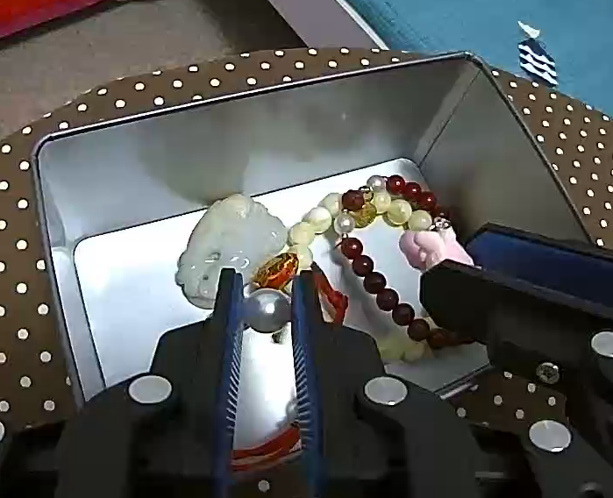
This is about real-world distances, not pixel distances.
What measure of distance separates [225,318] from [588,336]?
73mm

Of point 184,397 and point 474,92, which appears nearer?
point 184,397

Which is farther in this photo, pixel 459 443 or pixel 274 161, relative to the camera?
pixel 274 161

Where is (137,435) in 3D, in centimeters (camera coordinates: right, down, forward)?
(-2.4, 2.8, 7.4)

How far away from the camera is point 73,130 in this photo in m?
0.125

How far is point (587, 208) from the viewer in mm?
239

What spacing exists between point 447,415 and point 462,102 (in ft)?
0.431

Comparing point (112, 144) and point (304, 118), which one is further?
point (304, 118)

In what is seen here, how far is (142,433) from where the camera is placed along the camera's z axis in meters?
0.076

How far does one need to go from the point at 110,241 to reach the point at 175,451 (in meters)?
0.124

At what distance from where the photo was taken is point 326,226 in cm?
19.7

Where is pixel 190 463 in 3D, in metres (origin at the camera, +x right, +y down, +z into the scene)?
(-0.016, 0.032, 0.074)

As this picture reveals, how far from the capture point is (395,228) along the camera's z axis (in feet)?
0.688

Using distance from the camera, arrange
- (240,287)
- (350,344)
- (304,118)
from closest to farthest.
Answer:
(350,344) < (240,287) < (304,118)

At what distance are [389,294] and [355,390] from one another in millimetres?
99

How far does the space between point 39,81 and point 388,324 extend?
1.079 meters

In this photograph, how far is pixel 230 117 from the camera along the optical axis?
0.148 metres

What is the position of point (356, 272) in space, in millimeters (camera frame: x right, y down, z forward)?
(17, 8, 189)

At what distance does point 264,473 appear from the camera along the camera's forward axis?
0.167 metres

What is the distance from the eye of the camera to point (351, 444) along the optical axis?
0.079 m

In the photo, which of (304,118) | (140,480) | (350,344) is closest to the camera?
(140,480)

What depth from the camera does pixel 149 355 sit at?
0.173m

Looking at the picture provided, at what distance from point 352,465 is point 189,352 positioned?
0.120ft
